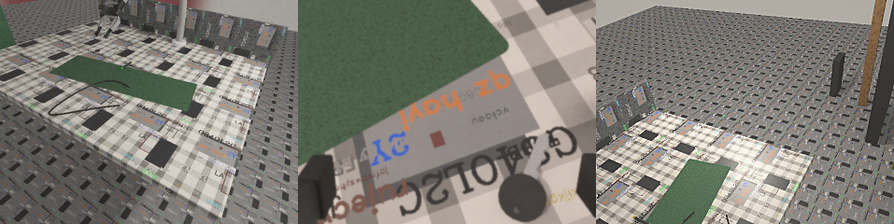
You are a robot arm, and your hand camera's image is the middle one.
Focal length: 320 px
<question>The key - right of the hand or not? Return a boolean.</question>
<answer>true</answer>
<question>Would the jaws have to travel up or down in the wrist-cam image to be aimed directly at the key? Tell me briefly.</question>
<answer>Head down to aim at the key.</answer>
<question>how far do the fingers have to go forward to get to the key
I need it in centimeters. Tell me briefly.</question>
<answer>About 6 centimetres along the axis.</answer>
